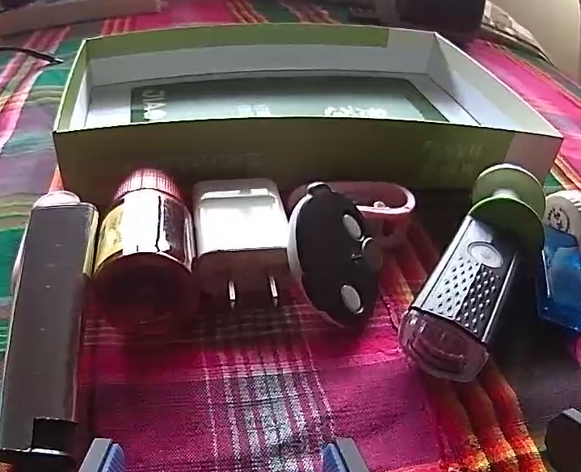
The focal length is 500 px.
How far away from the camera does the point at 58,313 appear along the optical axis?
124 mm

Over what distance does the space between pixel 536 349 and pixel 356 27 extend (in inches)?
9.65

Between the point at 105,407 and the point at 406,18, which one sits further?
the point at 406,18

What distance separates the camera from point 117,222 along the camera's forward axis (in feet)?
0.474

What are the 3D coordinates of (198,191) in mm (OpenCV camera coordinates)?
(-33, -17, 179)

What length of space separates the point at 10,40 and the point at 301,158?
0.396 meters

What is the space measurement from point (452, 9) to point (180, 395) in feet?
1.540

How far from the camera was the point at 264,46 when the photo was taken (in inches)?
12.35

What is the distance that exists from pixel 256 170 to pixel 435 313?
3.87 inches

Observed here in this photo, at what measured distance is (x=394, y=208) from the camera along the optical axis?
0.609 feet

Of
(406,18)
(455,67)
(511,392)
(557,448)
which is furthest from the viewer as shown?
(406,18)

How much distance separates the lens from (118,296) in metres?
0.136

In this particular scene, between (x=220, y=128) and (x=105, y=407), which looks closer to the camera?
(x=105, y=407)

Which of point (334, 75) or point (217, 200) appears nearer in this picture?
point (217, 200)

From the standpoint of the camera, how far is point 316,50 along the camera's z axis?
324mm

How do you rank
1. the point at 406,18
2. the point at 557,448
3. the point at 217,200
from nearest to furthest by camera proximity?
the point at 557,448, the point at 217,200, the point at 406,18

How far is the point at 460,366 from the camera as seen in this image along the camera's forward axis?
0.457 feet

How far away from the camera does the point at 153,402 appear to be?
129 mm

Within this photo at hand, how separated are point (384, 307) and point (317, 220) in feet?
0.132

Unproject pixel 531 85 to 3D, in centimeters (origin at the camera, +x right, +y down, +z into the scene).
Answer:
(22.9, -14.9, 42.0)

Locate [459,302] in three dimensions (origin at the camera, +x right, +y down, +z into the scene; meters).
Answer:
(0.051, 0.018, 0.142)

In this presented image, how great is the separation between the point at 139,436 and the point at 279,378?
0.044 m

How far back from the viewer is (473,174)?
0.762ft
